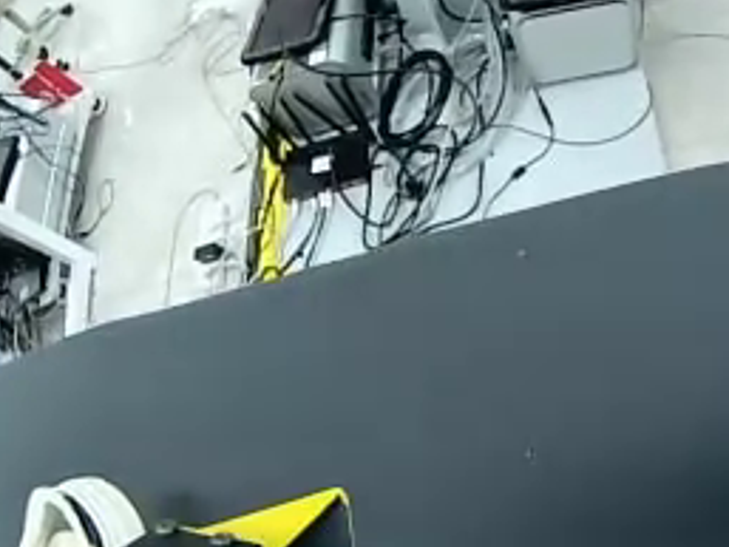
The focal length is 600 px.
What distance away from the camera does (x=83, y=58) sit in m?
2.355

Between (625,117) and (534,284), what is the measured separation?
86.1 cm

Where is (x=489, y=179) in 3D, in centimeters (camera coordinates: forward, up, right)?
(112.8, 18.1, 23.6)

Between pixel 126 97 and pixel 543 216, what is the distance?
2062 mm

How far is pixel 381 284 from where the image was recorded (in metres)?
0.394

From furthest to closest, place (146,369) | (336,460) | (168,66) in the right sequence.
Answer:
(168,66) → (146,369) → (336,460)

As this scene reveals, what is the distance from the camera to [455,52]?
1195mm

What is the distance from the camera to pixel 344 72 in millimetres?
1143

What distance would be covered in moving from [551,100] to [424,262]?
87.1cm

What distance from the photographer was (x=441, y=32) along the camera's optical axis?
119.2 cm

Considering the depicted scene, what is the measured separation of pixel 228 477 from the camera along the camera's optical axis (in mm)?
408

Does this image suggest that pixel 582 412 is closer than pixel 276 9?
Yes

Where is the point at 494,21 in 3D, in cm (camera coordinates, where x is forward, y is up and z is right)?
(115.1, 52.7, 24.3)

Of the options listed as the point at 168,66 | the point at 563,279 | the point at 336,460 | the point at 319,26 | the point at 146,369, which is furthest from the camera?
the point at 168,66

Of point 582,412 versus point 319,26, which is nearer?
point 582,412

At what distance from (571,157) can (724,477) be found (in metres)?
0.893

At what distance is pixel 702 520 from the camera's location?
0.265 m

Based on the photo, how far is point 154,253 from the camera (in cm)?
166.5

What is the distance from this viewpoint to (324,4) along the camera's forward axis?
1.132 metres

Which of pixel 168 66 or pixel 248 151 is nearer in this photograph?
pixel 248 151

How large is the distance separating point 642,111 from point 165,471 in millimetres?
1026

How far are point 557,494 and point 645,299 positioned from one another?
124 millimetres

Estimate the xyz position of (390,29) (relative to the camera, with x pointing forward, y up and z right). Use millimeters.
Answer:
(1287, 547, 30)
